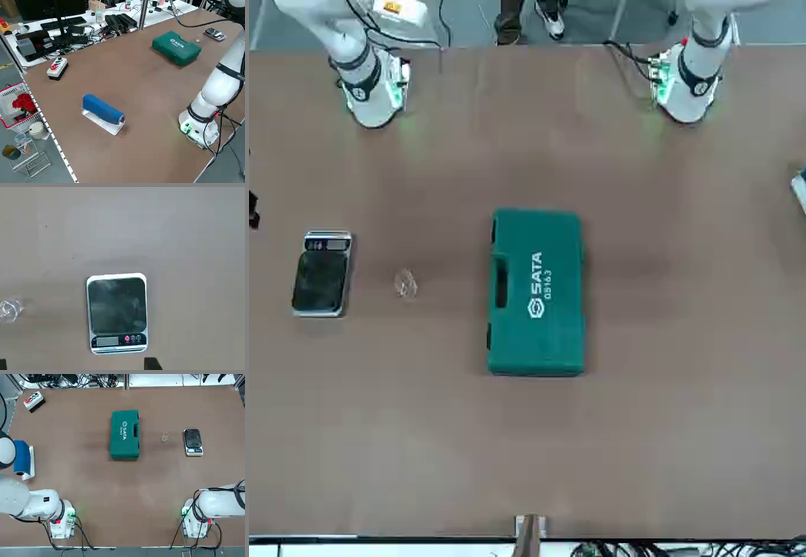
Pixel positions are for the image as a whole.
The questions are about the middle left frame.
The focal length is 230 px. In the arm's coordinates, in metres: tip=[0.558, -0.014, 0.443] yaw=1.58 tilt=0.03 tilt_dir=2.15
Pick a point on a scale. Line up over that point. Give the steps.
Scale: at (116, 311)
Where the gripper would land: (82, 282)
Offset right in the picture ≈ 0.083 m
Offset up in the picture ≈ -0.070 m
Picture right, in the arm's axes = (cos(yaw), sin(yaw)) = (cos(1.58), sin(1.58)) = (-0.009, 1.000)
Picture up, in the arm's axes = (-sin(yaw), cos(yaw)) = (-1.000, -0.009)
Move = offset right × picture right + offset up × picture up = 0.083 × (-0.009, 1.000) + (-0.070) × (-1.000, -0.009) = (0.069, 0.084) m
New position = tip + move = (0.558, -0.014) + (0.069, 0.084) = (0.627, 0.070) m
Length of the move = √(0.069² + 0.084²) = 0.109 m
Lined up to begin with (within 0.02 m)? 0.109 ≥ 0.02, so no
